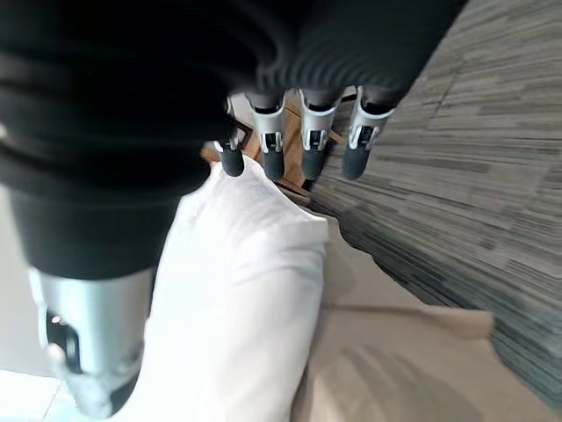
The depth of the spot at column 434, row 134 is 90.2 centimetres.
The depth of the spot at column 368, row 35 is 6.7 centimetres.
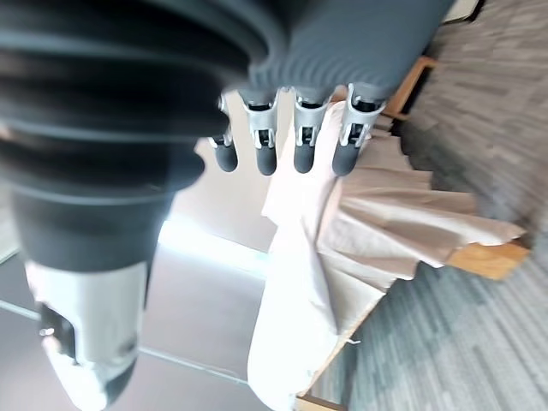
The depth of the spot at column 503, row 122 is 97.3 centimetres.
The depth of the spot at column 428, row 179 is 90.3 centimetres.
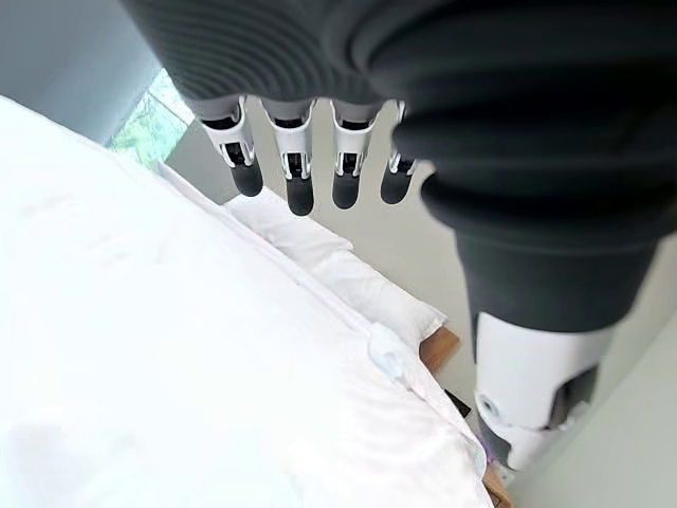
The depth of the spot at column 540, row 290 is 7.4 centimetres.
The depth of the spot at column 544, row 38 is 4.7 centimetres.
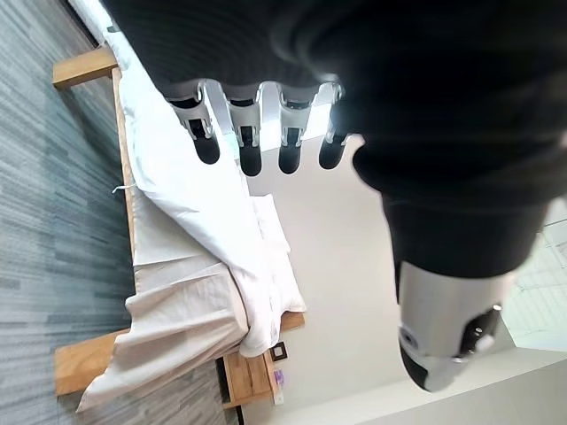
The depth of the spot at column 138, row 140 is 94.4 centimetres.
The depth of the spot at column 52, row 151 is 99.0 centimetres.
